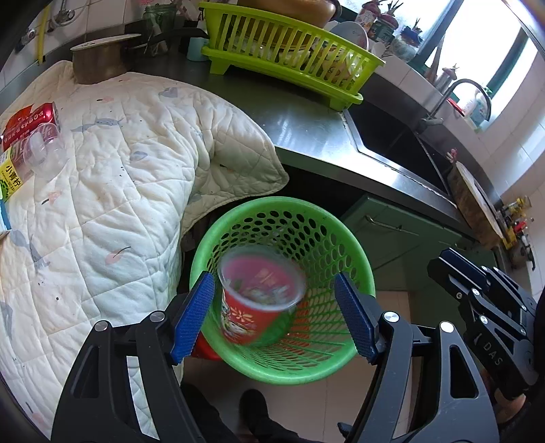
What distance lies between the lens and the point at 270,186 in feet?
1.283

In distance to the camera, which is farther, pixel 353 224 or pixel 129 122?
pixel 353 224

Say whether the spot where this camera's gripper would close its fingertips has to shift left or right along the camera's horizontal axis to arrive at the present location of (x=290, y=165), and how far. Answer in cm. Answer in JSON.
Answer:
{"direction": "right", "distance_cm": 2.5}

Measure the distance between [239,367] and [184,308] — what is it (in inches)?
6.37

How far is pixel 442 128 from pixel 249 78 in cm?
92.4

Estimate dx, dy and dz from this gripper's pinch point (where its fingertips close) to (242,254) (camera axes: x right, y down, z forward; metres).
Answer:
(-0.040, 0.008, 0.129)

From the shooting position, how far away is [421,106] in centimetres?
62.7

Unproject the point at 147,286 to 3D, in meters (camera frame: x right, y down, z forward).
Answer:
(-0.111, 0.058, 0.153)

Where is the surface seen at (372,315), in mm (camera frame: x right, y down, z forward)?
(41, 40, 75)

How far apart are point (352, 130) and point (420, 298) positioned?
1241 mm

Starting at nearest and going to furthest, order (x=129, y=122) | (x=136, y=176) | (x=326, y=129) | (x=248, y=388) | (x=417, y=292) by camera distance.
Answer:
(x=136, y=176) < (x=129, y=122) < (x=326, y=129) < (x=248, y=388) < (x=417, y=292)

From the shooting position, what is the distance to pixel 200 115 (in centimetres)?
26.1

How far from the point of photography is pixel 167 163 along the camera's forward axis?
0.208m

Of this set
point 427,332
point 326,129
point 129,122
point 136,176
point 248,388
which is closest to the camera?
point 427,332

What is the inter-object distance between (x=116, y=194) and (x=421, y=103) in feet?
3.352

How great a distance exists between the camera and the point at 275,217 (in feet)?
1.134

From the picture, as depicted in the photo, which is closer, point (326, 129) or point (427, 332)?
point (427, 332)

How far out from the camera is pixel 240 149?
0.290m

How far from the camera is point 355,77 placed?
1.212 ft

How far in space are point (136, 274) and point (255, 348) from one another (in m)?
0.304

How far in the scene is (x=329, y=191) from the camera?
40.6 centimetres

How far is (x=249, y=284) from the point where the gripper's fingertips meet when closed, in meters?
0.118

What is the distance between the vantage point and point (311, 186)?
1.301 feet

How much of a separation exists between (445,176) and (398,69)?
17.18 inches

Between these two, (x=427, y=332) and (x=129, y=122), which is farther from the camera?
(x=129, y=122)

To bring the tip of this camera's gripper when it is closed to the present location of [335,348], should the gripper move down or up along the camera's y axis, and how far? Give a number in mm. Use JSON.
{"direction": "down", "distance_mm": 152}

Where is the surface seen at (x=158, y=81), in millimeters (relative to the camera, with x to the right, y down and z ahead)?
(-225, -269, 296)
